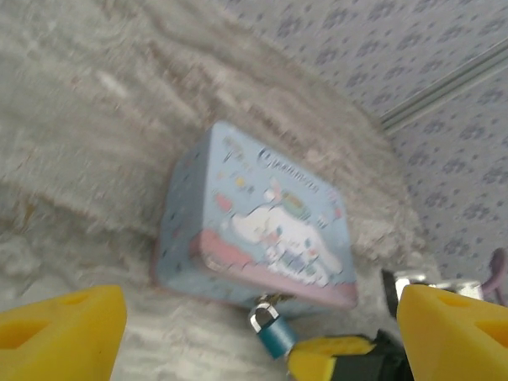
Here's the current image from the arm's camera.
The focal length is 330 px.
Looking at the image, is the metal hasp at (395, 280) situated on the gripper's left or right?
right
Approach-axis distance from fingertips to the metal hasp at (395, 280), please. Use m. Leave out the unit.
0.137
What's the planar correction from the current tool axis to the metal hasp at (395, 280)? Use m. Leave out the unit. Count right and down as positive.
(0.110, 0.117)
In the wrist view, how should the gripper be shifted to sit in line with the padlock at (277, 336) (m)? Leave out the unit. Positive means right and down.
(0.014, 0.150)
